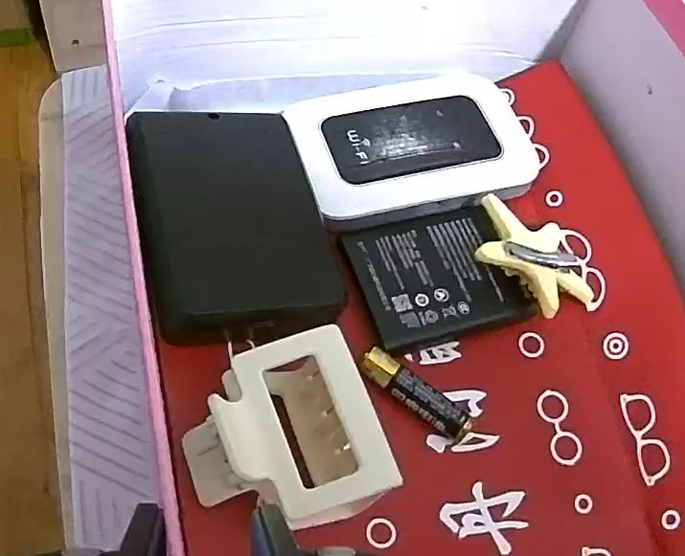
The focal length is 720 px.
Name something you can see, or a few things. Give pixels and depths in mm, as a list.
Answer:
- glossy white Wi-Fi router [413, 152]: 271 mm
- yellow clip [542, 257]: 253 mm
- flat black battery pack [418, 281]: 249 mm
- box [672, 80]: 248 mm
- cylindrical battery [418, 401]: 230 mm
- matte black slab [231, 224]: 233 mm

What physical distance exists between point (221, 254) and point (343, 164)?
65 mm

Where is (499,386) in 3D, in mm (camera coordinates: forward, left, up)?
(242, -55, -36)

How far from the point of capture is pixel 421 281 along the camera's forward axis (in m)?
0.249

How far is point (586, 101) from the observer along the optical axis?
296 mm

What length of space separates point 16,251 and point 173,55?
0.856 metres

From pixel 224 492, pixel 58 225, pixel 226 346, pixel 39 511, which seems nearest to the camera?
pixel 224 492

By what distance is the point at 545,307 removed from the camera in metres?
0.248

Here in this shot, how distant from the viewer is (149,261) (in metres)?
0.219

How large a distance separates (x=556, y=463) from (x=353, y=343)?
0.082 meters

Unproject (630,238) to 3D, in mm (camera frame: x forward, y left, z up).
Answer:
(267, -115, 17)

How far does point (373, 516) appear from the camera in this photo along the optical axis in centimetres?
21.5

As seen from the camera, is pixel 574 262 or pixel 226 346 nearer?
pixel 226 346

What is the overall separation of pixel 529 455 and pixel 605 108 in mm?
150

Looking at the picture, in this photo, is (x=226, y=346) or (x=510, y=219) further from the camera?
(x=510, y=219)

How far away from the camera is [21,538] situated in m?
0.807

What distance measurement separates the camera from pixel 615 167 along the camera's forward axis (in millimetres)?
281

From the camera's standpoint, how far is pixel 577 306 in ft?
0.852
